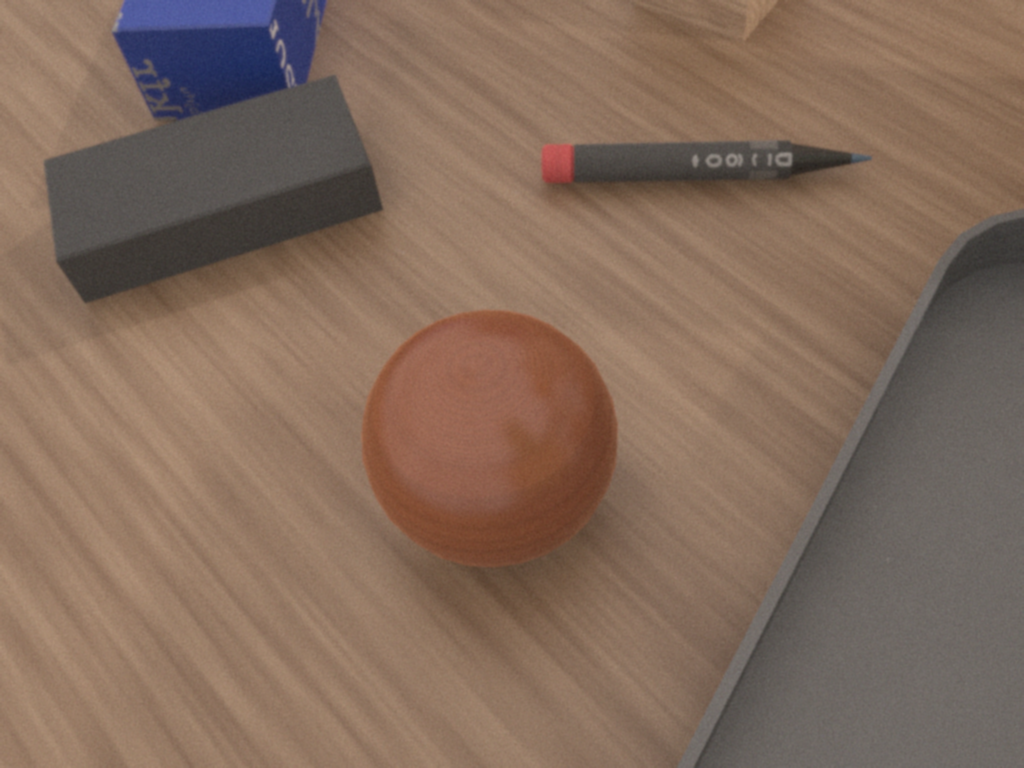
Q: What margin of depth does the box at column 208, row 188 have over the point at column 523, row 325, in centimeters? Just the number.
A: 7.6
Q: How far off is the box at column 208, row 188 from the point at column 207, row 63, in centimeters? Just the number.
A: 5.2
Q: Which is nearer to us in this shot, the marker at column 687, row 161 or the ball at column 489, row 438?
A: ball
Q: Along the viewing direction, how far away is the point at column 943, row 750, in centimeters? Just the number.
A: 20.5
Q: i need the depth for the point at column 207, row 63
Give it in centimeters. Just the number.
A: 31.4
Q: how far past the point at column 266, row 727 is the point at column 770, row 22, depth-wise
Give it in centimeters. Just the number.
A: 11.7
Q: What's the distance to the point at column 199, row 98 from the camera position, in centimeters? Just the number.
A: 32.6
